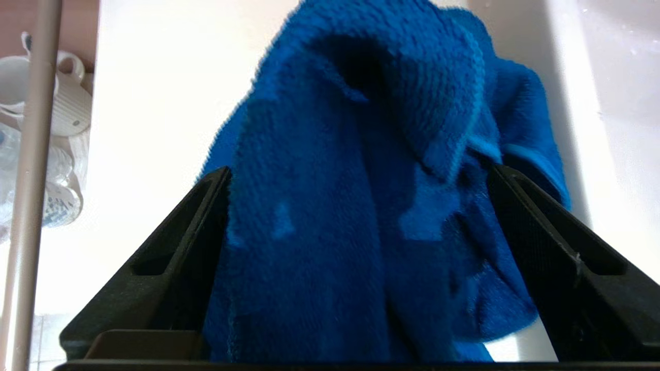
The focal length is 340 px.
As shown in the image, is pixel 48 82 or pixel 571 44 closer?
pixel 571 44

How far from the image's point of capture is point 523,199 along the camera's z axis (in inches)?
2.89

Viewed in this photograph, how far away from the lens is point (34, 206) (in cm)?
18.4

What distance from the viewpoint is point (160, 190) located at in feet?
0.554

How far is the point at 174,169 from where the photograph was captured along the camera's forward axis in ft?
0.563

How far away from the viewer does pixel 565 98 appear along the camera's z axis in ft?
0.485

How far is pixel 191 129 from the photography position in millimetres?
176

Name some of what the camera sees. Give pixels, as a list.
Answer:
- bunched towel (371, 180)

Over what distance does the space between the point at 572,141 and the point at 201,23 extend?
19.6 cm

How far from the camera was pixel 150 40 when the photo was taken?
18.0cm

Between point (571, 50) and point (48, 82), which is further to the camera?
point (48, 82)

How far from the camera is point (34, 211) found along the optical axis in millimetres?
183

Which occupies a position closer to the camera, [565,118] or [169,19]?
[565,118]

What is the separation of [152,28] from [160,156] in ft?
0.238

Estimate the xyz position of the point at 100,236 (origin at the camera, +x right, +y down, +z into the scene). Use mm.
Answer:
(-113, 23, 162)

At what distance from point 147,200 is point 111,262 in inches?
1.33

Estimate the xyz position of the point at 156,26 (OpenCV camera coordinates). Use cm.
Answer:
(-9.5, -8.9, 18.2)

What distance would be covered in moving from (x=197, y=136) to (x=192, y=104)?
1.8cm
